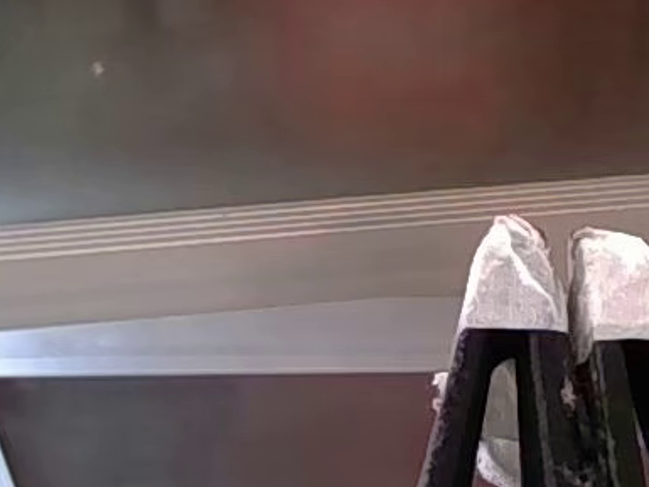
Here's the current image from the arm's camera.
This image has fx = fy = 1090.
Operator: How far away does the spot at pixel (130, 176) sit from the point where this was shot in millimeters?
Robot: 376 millimetres
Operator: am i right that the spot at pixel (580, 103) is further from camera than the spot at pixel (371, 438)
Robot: no
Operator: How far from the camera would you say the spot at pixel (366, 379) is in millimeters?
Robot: 400 millimetres
